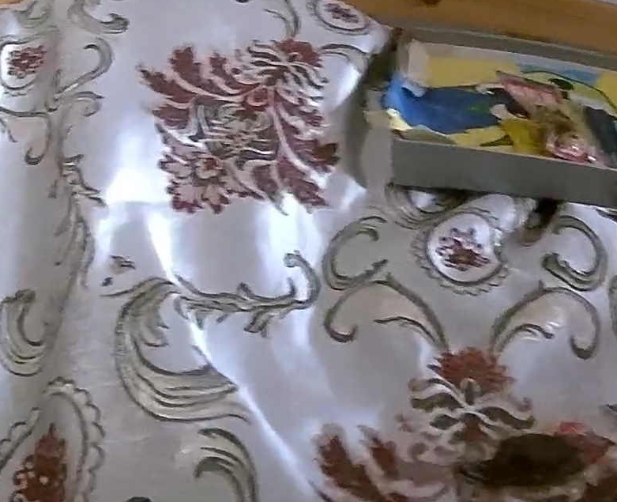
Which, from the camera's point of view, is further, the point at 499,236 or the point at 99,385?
the point at 499,236

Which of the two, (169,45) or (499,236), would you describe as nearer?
(499,236)

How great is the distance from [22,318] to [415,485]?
0.687ft

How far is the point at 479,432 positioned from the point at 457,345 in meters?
0.052

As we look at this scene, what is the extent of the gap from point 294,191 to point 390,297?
4.38 inches

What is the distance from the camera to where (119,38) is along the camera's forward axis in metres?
0.410

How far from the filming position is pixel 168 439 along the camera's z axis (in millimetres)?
208

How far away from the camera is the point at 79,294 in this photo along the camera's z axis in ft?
0.828

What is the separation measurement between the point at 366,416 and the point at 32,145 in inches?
10.87

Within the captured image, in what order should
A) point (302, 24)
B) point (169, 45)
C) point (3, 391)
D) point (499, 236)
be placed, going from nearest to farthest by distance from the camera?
point (3, 391) < point (499, 236) < point (169, 45) < point (302, 24)

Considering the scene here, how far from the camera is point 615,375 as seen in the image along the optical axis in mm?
295

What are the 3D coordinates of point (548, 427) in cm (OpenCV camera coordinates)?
(12.1, 8.6, 26.7)

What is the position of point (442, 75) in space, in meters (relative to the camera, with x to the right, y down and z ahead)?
(0.126, -0.174, 0.541)

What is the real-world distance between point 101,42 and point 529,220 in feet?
1.085

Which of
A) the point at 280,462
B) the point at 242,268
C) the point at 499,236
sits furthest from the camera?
the point at 499,236

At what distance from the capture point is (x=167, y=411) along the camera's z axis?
8.51 inches

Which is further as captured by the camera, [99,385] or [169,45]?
[169,45]

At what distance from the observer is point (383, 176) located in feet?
1.379

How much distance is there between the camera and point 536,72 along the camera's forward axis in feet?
1.807

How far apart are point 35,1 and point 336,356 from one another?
419 millimetres

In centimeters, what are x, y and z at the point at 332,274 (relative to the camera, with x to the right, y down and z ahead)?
(1.5, 1.5, 36.6)

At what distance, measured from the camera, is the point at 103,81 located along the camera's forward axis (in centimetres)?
36.7

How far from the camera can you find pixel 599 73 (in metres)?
0.547
